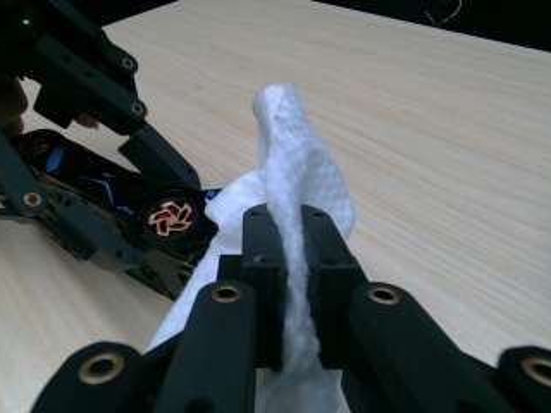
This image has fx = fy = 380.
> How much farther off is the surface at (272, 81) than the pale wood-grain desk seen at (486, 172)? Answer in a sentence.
Subtracting the depth of the pale wood-grain desk seen at (486, 172) from that of the surface at (272, 81) gives 9.6 cm.
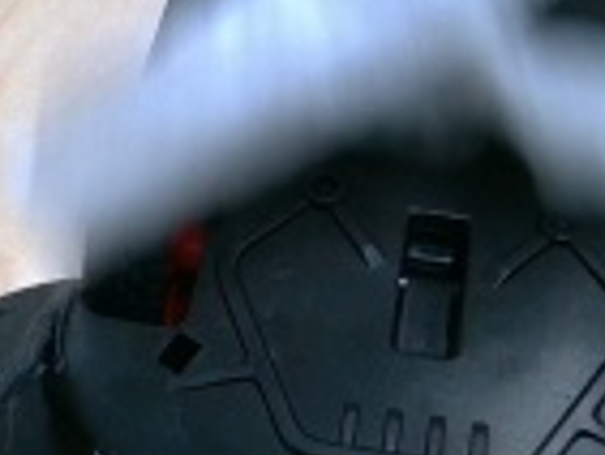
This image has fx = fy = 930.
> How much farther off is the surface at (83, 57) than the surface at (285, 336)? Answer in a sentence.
Subtracting the depth of the surface at (285, 336) from that of the surface at (83, 57) gives 7.9 cm.
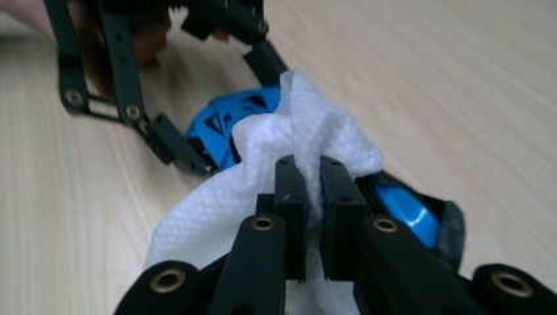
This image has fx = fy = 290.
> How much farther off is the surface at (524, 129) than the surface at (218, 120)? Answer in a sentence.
Subtracting the depth of the surface at (218, 120) from that of the surface at (524, 129) gives 2.9 cm.
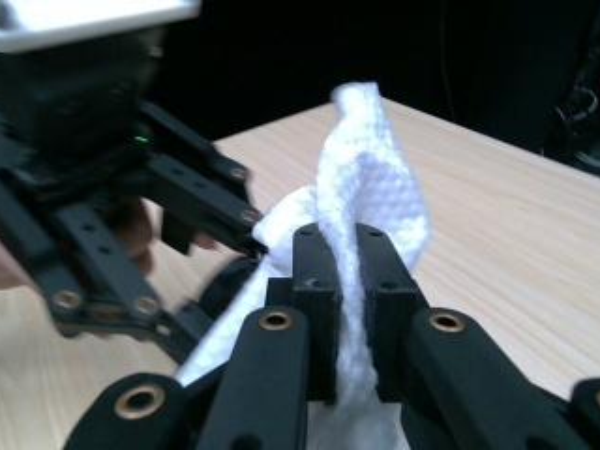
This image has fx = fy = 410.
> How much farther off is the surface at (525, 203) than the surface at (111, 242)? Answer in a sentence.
Subtracting the depth of the surface at (111, 242) from that of the surface at (525, 203) gives 26.1 cm.
